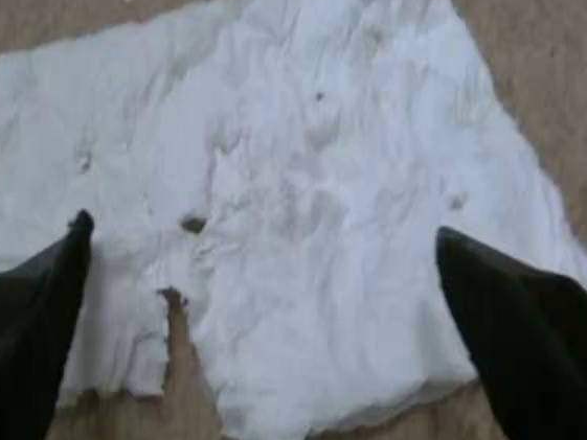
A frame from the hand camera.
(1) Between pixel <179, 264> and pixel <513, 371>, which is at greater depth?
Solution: Pixel <179, 264> is further away.
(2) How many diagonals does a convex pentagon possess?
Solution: A convex pentagon possesses five diagonals.
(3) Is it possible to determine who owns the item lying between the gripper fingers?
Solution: No, the photo cannot show that.
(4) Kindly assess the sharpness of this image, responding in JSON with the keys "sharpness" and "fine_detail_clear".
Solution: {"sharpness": "soft", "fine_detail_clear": false}
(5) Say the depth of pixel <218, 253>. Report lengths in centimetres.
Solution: It's about 14.6 cm away.
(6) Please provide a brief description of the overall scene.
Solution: A crumpled, pale sheet with ragged edges, resembling paper or thin fabric, lies on a brown surface. It has holes and a split along its lower edge. Two dark gripper fingers extend into view from the left and right sides.
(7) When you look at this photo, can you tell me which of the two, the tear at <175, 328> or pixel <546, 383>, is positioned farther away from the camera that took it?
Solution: The tear at <175, 328> is deeper.
